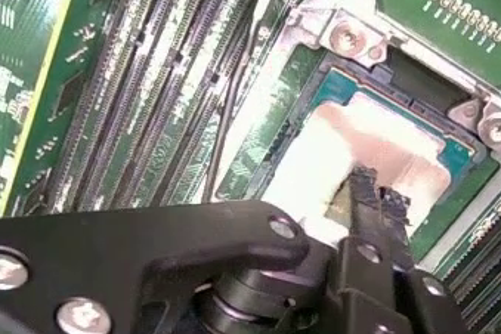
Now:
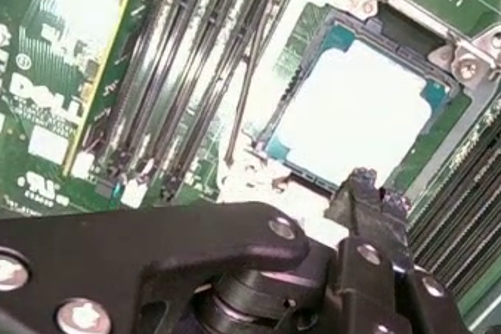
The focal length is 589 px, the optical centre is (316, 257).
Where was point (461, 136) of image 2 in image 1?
[485, 206]
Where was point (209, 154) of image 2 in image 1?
hidden
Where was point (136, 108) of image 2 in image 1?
[85, 166]
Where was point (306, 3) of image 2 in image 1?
[296, 45]
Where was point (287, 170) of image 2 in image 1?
hidden
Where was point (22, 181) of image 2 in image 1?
out of view
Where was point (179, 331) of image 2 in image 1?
on the gripper
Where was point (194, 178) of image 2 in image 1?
hidden
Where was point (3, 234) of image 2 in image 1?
on the gripper
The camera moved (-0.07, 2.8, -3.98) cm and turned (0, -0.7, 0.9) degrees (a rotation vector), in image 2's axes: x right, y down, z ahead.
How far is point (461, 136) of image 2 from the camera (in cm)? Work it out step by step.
Match in image 1: (485, 206)
Lens distortion: small
With the camera's turn undone = (485, 206) rotated by (0, 0.7, -0.9) degrees = (492, 203)
Disparity in y = 203 - 136 = 67 px
Pixels from centre = 203 - 257 = -54 px
Depth = (focal length * move down - pixels from centre * move ahead) / disparity = (589 * 2.8 - (-54) * (-3.98)) / 67 = (1649.2 - 214.92) / 67 = 1434.28 / 67 = 21.4 cm
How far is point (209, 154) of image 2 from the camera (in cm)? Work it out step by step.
Match in image 1: hidden, so can't triangulate
Estimated depth ~ 22.1 cm
